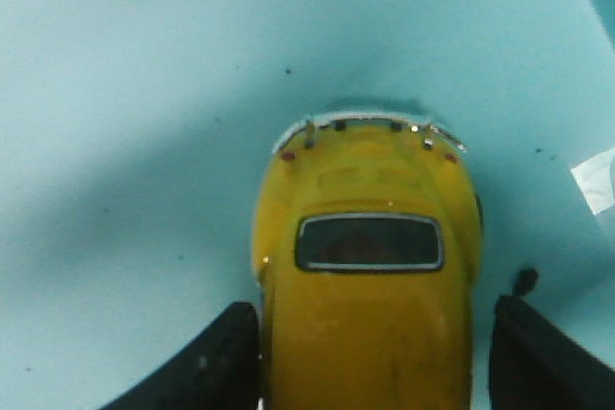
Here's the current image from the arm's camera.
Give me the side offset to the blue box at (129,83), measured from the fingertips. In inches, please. 2.0 inches to the left
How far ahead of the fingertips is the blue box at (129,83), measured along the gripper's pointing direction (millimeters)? ~32 millimeters
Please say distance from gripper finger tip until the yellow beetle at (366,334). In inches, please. ~0.8 inches
